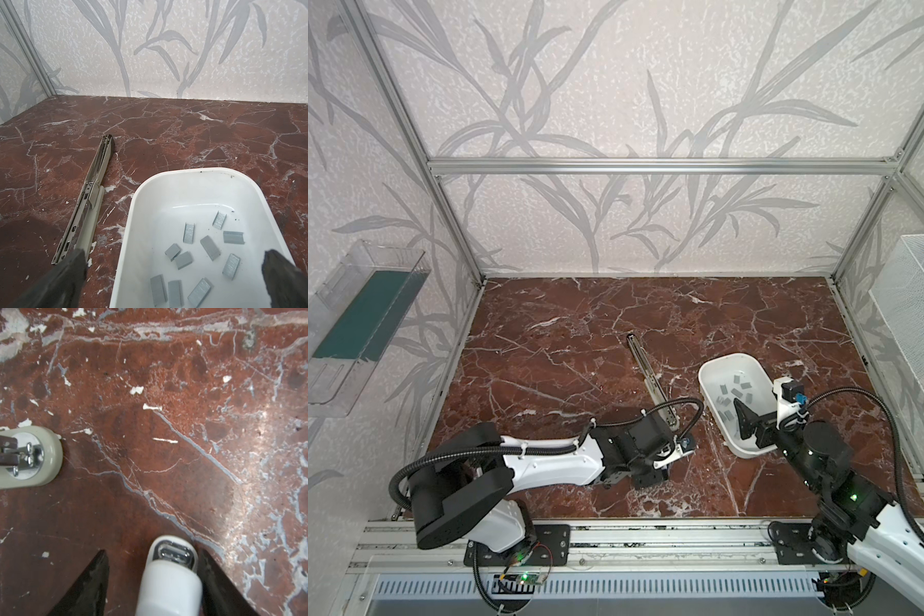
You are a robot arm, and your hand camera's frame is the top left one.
Query: In the left-right direction, how far is the white tray located at 132,214 from the fingers, in meters? Round it. Answer in a sentence.
Result: The arm's lateral step to align the jaws with the white tray located at 132,214 is 0.05 m left.
Query: What's the distance from my viewpoint to the white tray located at 132,214, in meters? Round it. Answer in a sentence.
Result: The camera depth at the white tray located at 132,214 is 0.22 m.
